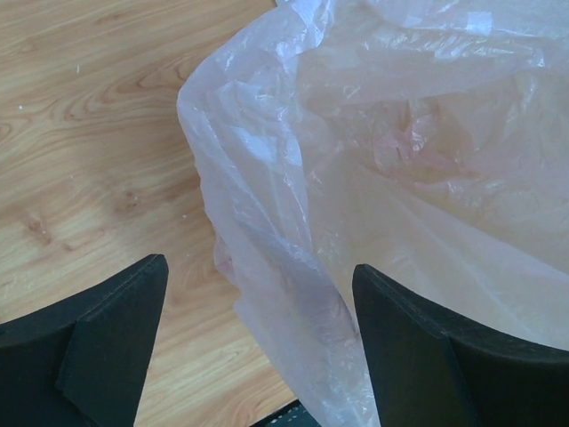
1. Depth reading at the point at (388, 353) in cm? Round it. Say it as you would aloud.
eleven centimetres
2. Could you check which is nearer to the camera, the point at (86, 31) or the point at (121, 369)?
the point at (121, 369)
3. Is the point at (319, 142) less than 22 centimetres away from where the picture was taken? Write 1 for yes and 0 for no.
0
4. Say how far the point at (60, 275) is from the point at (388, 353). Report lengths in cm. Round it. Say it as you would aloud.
thirty-five centimetres
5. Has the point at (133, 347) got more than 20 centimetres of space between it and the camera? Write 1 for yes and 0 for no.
0
